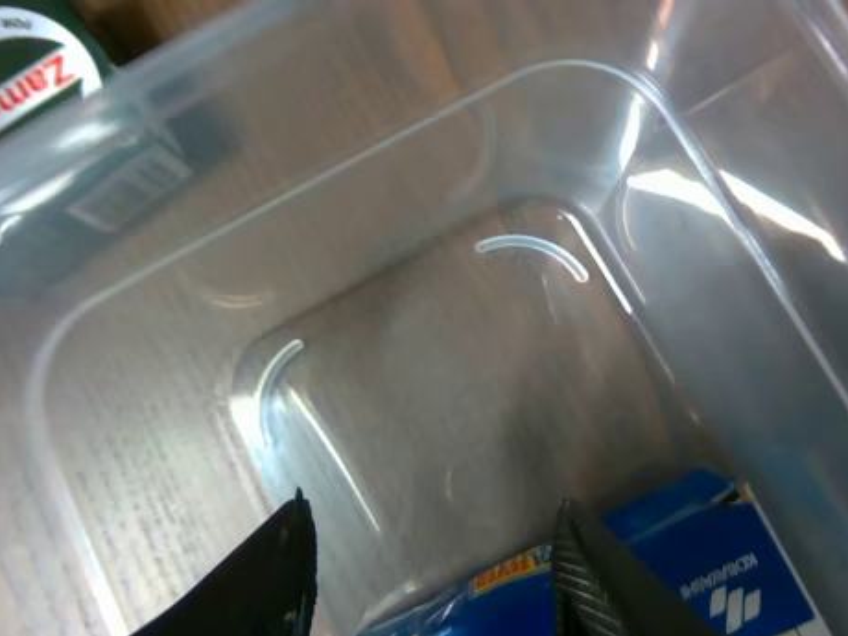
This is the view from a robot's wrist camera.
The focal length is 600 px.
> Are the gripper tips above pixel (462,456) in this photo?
no
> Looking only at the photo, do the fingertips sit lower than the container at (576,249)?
yes
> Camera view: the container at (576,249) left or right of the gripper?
right
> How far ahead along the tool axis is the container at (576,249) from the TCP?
8.8cm
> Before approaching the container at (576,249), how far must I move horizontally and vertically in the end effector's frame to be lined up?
3.9cm right, 2.2cm up
